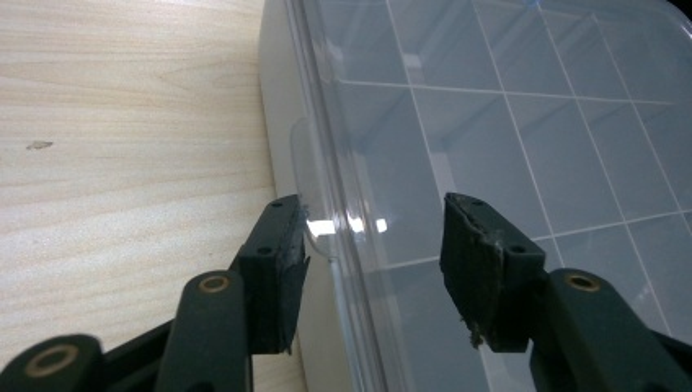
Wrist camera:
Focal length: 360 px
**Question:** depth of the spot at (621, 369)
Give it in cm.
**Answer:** 4.8 centimeters

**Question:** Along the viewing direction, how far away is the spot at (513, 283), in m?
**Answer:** 0.072 meters

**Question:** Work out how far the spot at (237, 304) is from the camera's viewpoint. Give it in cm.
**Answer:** 6.1 centimeters

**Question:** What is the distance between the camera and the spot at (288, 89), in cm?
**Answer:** 14.6 centimeters

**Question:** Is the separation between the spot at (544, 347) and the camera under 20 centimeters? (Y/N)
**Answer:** Y

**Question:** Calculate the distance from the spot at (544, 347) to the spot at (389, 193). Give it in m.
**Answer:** 0.133 meters

